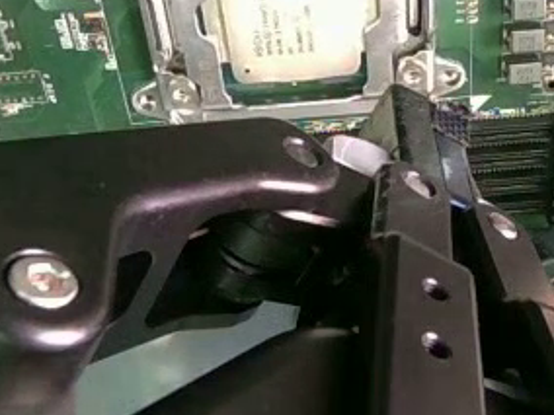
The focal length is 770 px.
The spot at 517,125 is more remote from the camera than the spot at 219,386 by 0.162m.
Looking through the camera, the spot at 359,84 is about 0.232m away.
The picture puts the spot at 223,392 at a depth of 0.077m.
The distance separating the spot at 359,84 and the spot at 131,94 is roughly 0.070m.
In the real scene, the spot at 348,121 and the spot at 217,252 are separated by 0.140m, point to point.
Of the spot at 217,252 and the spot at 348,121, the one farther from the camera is the spot at 348,121.
